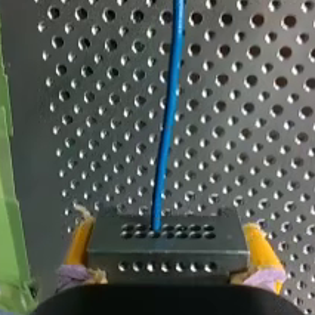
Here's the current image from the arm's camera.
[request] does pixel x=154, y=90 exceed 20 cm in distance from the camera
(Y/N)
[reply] Y.
